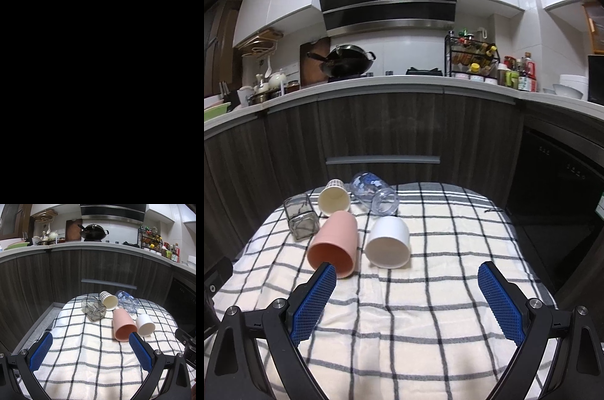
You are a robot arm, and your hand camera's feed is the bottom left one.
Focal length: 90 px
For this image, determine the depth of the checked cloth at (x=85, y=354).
21.8cm

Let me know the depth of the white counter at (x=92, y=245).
72.3cm

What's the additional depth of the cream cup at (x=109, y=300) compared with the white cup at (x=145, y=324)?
12.6cm

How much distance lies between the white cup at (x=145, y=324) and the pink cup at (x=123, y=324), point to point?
8.7cm

